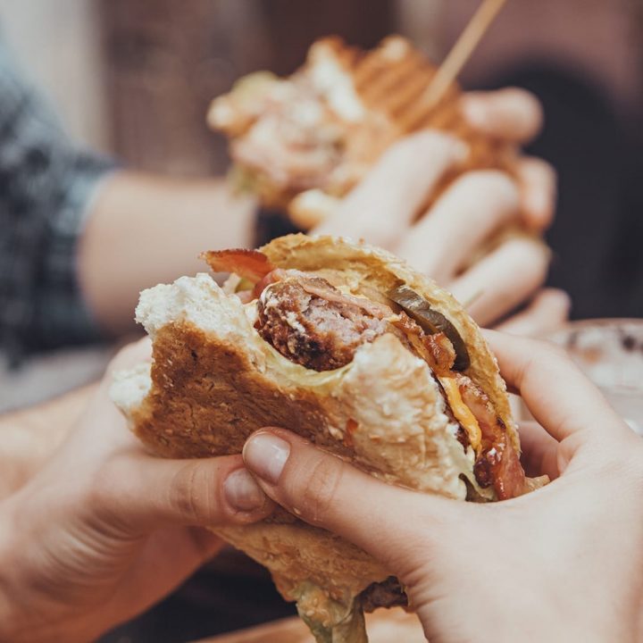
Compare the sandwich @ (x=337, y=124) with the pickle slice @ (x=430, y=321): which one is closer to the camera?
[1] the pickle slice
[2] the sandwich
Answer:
1
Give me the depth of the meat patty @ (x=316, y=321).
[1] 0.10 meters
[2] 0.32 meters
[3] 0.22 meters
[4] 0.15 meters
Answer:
2
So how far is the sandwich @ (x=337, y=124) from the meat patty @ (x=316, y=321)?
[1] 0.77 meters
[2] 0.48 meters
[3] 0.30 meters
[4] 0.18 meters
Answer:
3
